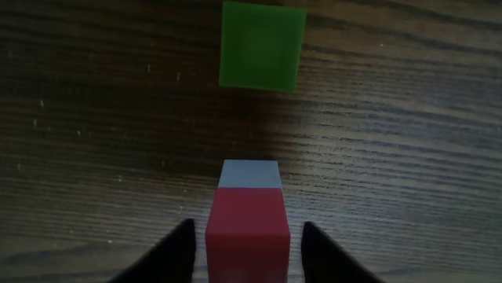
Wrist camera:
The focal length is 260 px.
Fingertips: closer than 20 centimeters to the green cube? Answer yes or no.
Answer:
yes
